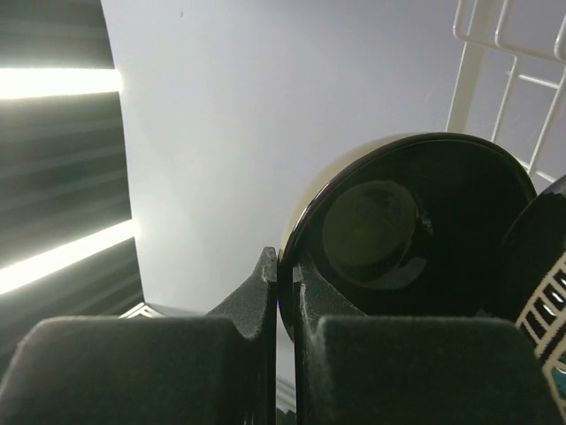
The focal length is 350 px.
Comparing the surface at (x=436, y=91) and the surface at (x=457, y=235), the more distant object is the surface at (x=436, y=91).
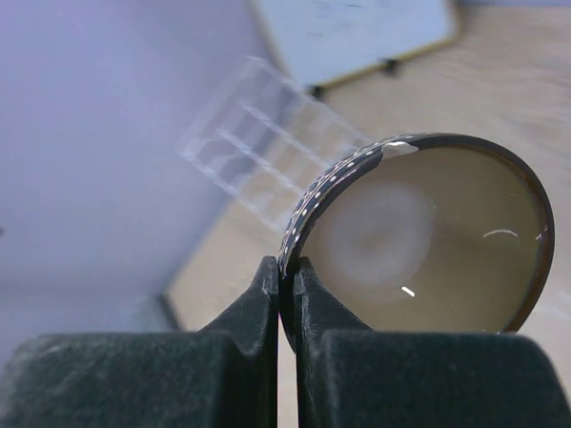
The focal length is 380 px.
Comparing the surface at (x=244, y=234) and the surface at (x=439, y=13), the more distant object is the surface at (x=244, y=234).
